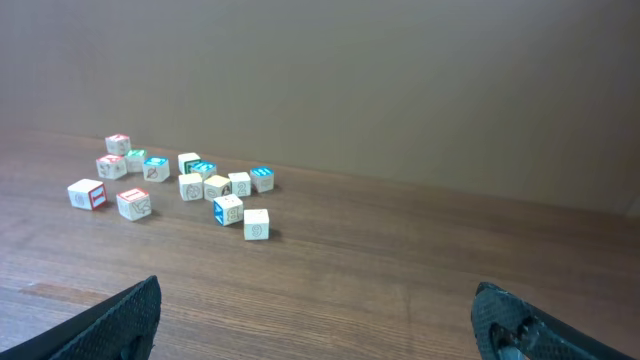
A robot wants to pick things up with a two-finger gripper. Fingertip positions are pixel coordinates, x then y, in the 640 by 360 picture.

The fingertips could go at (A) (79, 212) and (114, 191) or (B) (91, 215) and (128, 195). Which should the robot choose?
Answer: A

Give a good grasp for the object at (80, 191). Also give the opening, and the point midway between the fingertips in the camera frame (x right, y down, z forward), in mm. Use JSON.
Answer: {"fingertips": [[73, 211], [111, 191]], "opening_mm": 62, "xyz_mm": [-310, 30, 448]}

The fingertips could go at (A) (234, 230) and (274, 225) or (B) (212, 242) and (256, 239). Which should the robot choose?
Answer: A

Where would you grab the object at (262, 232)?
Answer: [[232, 229], [279, 230]]

